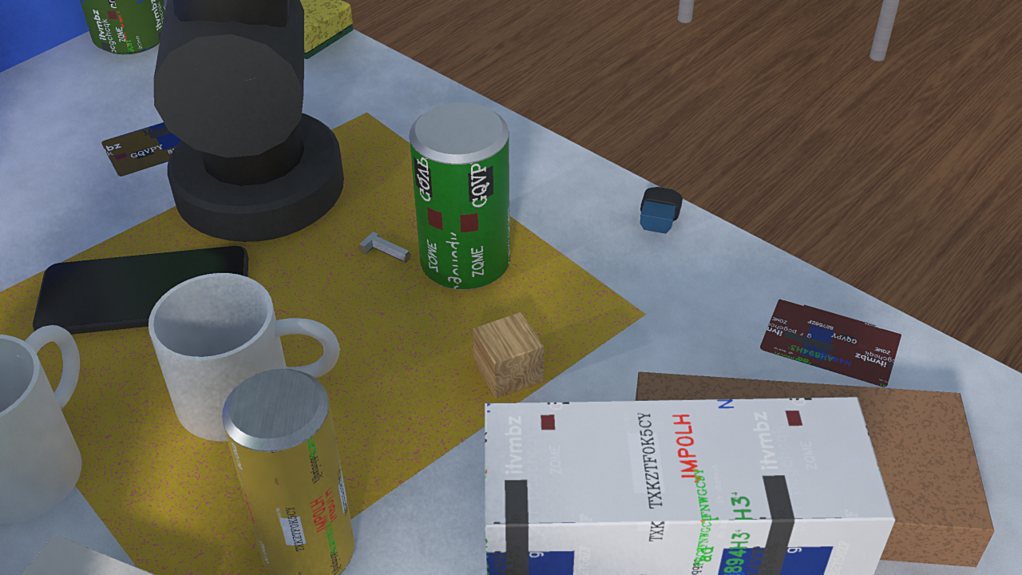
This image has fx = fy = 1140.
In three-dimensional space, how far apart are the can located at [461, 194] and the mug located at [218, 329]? approx. 7.2 inches
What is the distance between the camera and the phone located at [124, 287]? approx. 31.8 inches
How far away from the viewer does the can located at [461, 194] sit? approx. 29.5 inches
